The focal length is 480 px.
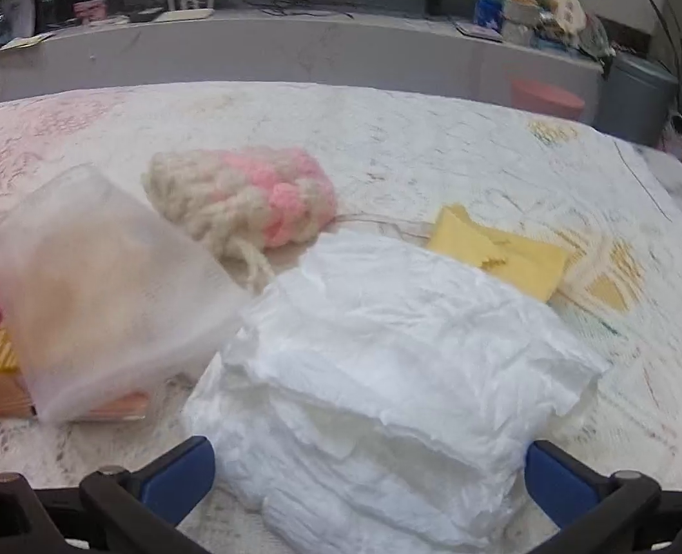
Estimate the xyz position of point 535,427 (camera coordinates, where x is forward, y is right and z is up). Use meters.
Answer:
(0.107, 0.047, -0.036)

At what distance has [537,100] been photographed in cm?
115.5

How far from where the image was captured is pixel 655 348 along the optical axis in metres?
0.201

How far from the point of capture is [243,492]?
0.360 ft

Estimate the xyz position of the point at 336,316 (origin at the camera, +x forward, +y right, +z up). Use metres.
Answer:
(0.122, -0.001, -0.010)

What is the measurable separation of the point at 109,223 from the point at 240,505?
0.456ft

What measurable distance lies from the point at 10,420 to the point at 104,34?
5.618 feet

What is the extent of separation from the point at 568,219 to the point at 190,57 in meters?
1.533

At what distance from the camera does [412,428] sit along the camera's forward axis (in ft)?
0.328

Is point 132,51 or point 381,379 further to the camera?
point 132,51

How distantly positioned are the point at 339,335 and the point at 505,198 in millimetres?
219

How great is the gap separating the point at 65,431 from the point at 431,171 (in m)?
0.264

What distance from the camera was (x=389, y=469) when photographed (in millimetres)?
103

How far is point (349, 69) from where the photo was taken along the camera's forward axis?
147.8cm

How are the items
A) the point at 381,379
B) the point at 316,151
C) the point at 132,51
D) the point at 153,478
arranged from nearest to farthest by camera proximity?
1. the point at 153,478
2. the point at 381,379
3. the point at 316,151
4. the point at 132,51

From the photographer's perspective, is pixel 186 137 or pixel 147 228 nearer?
pixel 147 228

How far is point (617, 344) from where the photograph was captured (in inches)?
7.93

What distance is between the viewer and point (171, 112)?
1.291 ft

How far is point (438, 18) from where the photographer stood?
61.78 inches

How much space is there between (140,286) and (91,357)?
3.4 centimetres

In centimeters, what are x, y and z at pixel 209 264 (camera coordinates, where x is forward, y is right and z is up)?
(18.1, -5.0, 0.5)

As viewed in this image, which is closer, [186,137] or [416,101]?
[186,137]

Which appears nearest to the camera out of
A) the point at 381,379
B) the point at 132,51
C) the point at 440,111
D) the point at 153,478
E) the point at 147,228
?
the point at 153,478
